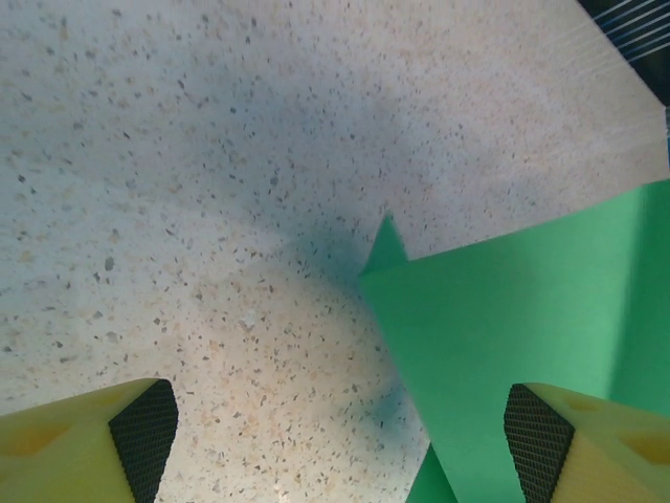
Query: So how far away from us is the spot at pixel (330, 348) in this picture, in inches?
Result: I'd say 8.5 in.
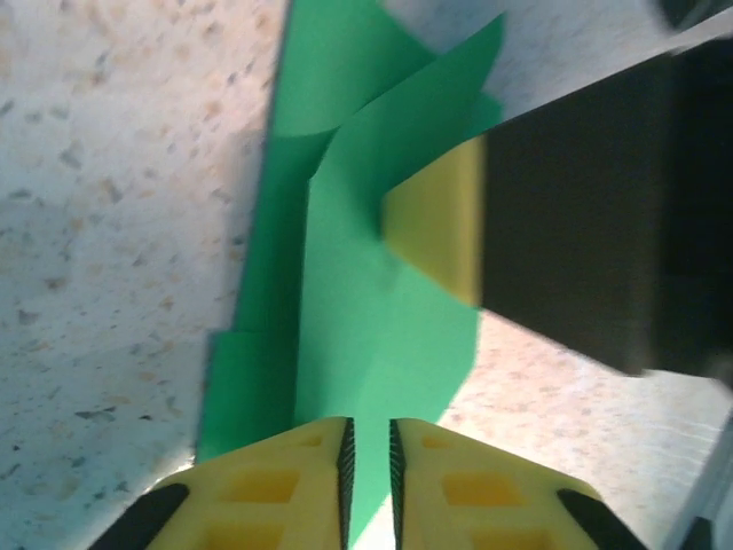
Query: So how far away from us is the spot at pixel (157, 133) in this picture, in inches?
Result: I'd say 3.6 in.
